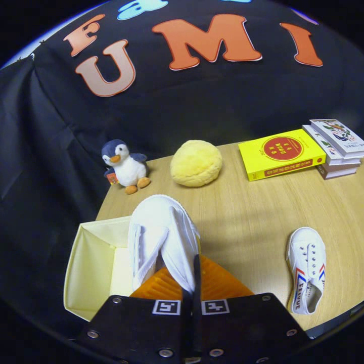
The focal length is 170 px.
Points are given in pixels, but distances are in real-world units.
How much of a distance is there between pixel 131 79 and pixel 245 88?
454 mm

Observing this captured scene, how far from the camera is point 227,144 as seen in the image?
69.5cm

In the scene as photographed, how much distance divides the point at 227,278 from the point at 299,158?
0.460 meters

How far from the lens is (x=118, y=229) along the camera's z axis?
326mm

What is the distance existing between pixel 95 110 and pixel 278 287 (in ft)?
3.343

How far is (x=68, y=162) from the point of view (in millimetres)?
772

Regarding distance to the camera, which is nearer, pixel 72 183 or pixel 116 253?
pixel 116 253

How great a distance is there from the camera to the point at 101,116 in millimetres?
707

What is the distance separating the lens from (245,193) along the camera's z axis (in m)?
0.443

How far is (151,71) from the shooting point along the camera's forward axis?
0.505m

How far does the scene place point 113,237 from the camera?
362 mm

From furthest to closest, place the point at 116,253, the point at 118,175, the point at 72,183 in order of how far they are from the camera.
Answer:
the point at 72,183 → the point at 118,175 → the point at 116,253

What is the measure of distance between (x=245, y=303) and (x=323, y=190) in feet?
1.561

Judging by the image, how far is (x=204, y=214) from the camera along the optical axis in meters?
0.440

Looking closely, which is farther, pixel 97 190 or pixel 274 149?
pixel 97 190

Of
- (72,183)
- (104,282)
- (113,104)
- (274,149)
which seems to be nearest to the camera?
(104,282)

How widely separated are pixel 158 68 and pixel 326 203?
0.763 m

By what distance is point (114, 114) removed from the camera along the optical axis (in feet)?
2.274

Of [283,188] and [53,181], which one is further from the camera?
[53,181]

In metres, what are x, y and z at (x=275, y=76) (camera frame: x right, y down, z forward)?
(0.333, -0.457, 0.415)

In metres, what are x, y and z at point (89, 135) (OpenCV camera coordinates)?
(-0.523, -0.298, 0.799)

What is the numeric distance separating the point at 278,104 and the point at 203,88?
300mm

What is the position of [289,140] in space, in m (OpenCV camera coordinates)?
(0.358, -0.166, 0.456)
